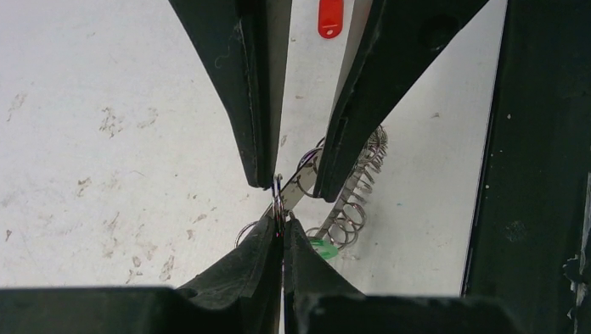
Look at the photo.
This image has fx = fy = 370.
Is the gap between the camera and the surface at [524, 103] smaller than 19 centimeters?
No.
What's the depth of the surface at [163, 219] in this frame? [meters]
~0.324 meters.
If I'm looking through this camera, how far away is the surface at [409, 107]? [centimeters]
~29.8 centimeters.
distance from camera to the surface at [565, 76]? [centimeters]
~27.2 centimeters.
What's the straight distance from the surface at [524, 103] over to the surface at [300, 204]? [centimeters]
~18.5 centimeters.
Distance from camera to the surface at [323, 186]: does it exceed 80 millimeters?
Yes.
